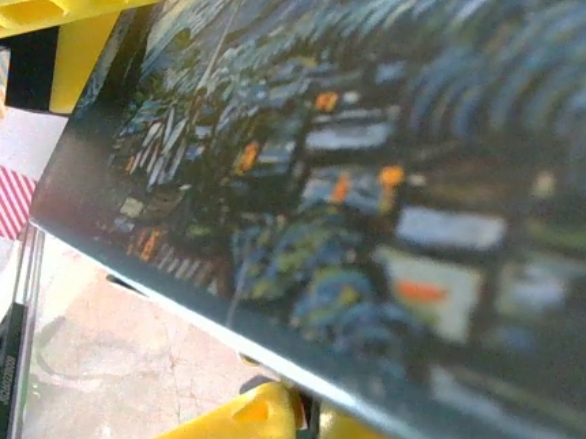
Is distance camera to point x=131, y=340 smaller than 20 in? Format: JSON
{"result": true}
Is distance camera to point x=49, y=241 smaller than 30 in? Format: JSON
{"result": true}
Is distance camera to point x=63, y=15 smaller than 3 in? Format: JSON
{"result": false}
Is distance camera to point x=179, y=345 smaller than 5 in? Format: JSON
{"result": false}
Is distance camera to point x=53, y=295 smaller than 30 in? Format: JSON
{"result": true}
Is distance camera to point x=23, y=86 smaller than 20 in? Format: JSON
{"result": true}
